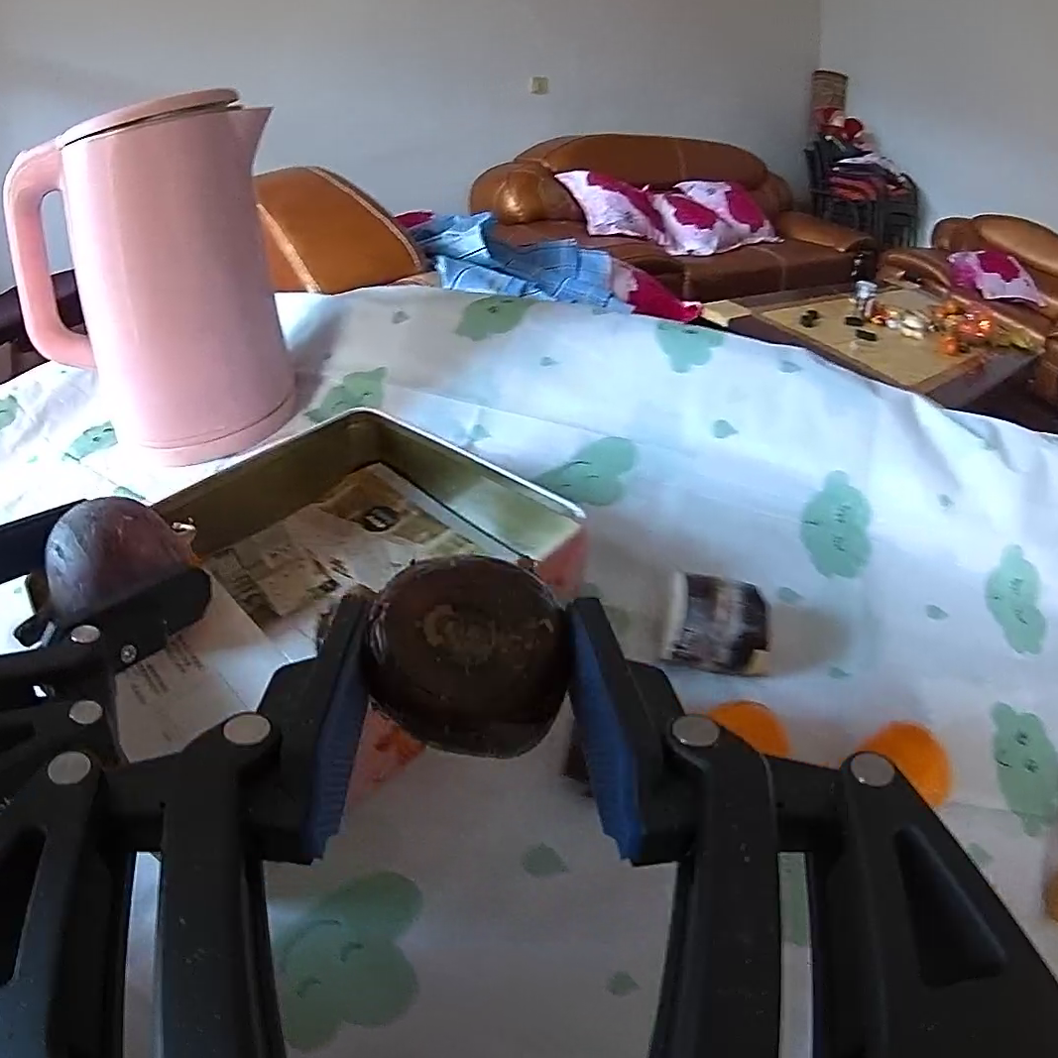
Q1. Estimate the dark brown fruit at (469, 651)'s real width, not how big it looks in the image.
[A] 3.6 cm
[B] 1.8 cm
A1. [A] 3.6 cm

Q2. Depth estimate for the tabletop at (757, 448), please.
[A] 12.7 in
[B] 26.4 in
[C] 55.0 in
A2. [A] 12.7 in

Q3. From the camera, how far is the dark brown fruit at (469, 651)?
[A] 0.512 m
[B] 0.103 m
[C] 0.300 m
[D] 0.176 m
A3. [B] 0.103 m

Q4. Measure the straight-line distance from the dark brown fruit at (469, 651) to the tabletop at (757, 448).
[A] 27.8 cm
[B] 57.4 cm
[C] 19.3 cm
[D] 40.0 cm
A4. [A] 27.8 cm

